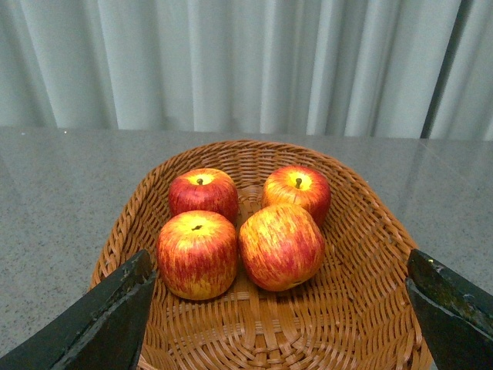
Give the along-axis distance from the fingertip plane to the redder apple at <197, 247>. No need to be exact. 10 cm
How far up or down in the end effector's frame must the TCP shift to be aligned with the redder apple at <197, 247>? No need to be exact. 8 cm down
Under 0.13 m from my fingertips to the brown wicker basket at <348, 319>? No
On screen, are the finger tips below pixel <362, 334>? No
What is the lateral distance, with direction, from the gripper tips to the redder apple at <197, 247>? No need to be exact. 4 cm to the left
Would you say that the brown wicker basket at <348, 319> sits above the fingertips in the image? No
